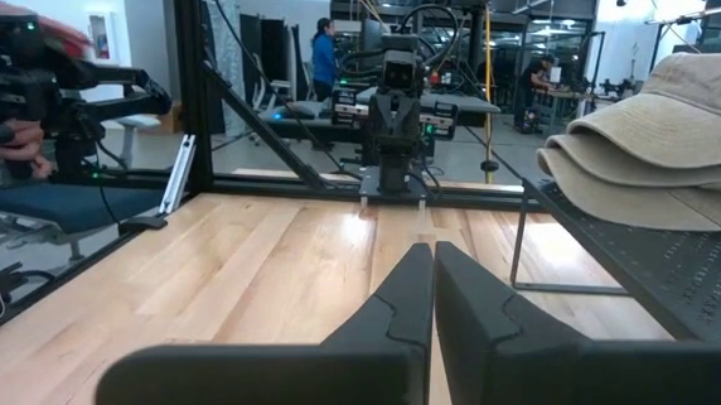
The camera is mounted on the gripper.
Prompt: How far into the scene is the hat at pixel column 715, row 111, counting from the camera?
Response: 33.2 centimeters

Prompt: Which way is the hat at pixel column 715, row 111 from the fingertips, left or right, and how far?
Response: right by 24.9 centimeters

